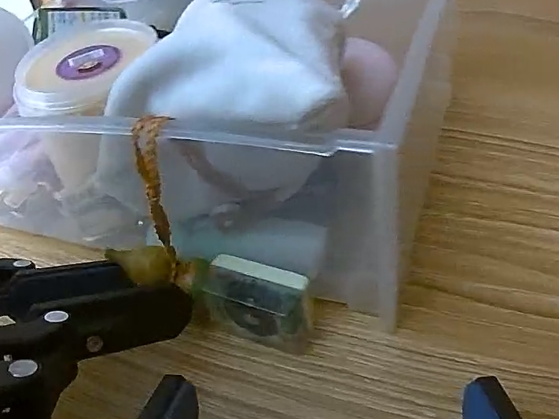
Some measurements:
### If the yellow-green ball drifted to the right in the image, would it gain clearance from the white cloth pouch?
no

### Moving straight at a fixed speed, which of the white cloth pouch or the yellow-green ball would take the camera more seconds to touch?
the yellow-green ball

### Bucketing x into two bins where bin 0 is the left half, which does the yellow-green ball fall in, column 0 or column 1?
column 0

### Which of the cream jar or the yellow-green ball would a wiper moving upward from the image's bottom border reach sooner?
the yellow-green ball

### After turning the picture upside down, would the yellow-green ball end up nearer the top edge than the white cloth pouch?
yes

### When the wrist drifts right in the image from above the cream jar, is it going away from or toward the white cloth pouch?
toward

